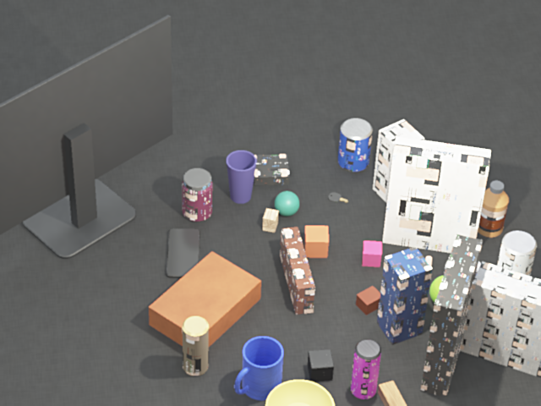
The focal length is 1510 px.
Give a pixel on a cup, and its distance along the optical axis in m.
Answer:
(241, 175), 3.426 m

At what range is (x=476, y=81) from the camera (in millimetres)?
3843

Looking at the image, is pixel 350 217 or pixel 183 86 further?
pixel 183 86

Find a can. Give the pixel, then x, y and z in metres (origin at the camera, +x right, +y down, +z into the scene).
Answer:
(195, 345), at (-0.151, 0.288, 3.063)

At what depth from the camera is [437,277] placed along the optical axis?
3.354 metres

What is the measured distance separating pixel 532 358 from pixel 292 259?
55.2 cm

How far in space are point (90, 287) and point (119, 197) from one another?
0.901ft

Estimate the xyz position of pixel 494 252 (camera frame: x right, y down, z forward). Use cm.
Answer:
(50.6, 11.2, 341.6)

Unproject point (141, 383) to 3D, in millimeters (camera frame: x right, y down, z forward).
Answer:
(-265, 372, 3117)

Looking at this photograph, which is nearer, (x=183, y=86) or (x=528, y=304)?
(x=528, y=304)

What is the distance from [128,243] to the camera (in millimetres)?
3400

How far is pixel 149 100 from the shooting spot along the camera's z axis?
3385 mm

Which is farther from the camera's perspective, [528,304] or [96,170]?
[96,170]

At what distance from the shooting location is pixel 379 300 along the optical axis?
10.506 feet

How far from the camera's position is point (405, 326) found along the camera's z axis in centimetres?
318.5

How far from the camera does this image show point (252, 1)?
13.294 ft

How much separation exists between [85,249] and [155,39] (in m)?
0.495

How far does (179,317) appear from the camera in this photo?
10.398 feet

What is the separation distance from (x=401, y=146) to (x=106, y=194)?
713mm
